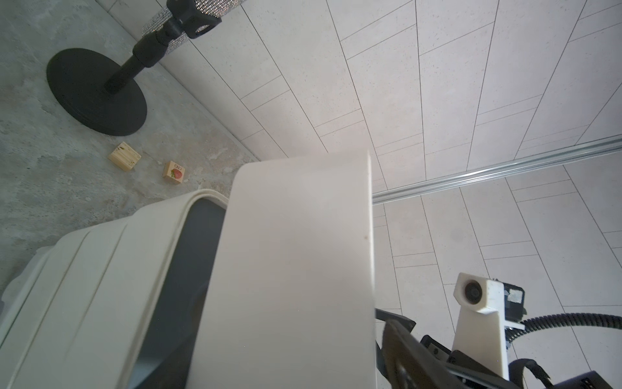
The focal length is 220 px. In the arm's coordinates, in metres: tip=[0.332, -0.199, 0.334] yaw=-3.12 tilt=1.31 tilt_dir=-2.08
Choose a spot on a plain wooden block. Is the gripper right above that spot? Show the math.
Plain wooden block: at (124, 157)
Going straight down, the gripper lands at: (28, 332)
Error right in the image ≈ 0.002 m
Error up in the image ≈ 0.213 m
Image right, in the arm's axes = (cos(yaw), sin(yaw)) = (cos(-3.12), sin(-3.12)) = (-1.000, -0.022)
Image up, in the arm's axes = (-sin(yaw), cos(yaw)) = (0.022, -1.000)
Move = error right × image right + error up × image up = 0.002 × (-1.000, -0.022) + 0.213 × (0.022, -1.000) = (0.003, -0.213) m
Target = tip + move = (0.332, -0.199) + (0.003, -0.213) = (0.335, -0.412) m
Length of the move = √(0.003² + (-0.213)²) = 0.213 m
Lined up (within 0.02 m)? 0.213 ≥ 0.02, so no
